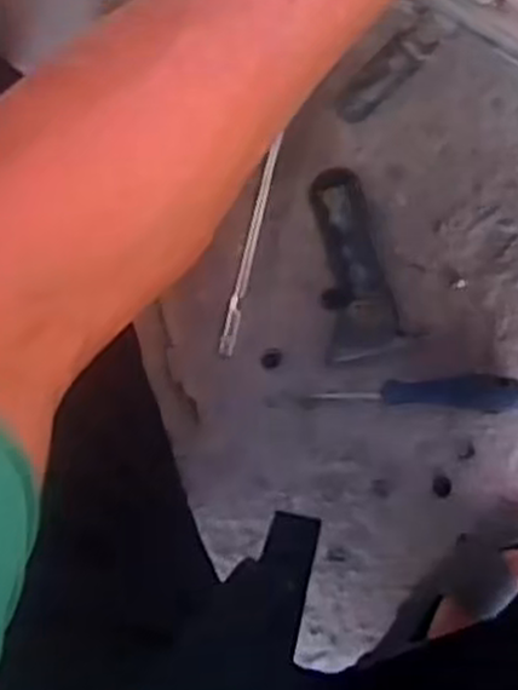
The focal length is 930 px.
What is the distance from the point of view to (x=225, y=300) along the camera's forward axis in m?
0.723

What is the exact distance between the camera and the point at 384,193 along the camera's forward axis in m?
0.685

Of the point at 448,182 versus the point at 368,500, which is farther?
the point at 368,500

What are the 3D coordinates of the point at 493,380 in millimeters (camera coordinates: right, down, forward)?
(174, 27, 683)

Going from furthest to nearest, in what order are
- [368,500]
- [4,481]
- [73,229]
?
1. [368,500]
2. [73,229]
3. [4,481]

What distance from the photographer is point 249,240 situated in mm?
709

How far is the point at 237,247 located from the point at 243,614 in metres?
0.315

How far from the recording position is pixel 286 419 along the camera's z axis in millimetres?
734

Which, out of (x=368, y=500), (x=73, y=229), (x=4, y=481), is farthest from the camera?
(x=368, y=500)

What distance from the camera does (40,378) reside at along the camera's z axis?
29.3cm

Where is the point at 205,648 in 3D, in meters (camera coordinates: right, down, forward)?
(-0.023, 0.138, 0.452)

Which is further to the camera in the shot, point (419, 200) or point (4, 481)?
point (419, 200)

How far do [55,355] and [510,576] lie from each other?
49.1 cm

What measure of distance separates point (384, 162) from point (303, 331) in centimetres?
14.4

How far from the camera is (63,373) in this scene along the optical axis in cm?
30.1

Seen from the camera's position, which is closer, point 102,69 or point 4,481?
point 4,481

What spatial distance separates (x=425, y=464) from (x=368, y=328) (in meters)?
0.117

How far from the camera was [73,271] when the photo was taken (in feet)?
0.958

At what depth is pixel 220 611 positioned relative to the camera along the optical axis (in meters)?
0.467

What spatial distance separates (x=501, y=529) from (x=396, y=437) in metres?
0.103

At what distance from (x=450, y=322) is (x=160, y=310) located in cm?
22.2

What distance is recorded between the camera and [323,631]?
776 mm

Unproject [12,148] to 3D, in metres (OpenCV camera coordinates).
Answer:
(-0.073, -0.059, 0.278)
